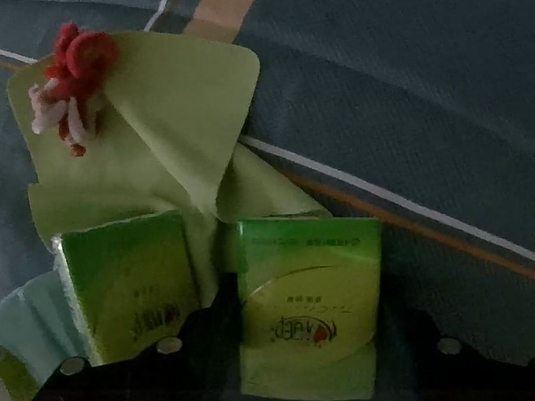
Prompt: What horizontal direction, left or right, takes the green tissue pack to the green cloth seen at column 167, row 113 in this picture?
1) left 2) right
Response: 1

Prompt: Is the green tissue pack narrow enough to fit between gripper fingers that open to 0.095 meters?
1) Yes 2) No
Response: 1

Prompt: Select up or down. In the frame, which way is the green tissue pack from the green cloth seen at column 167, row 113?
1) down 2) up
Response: 1

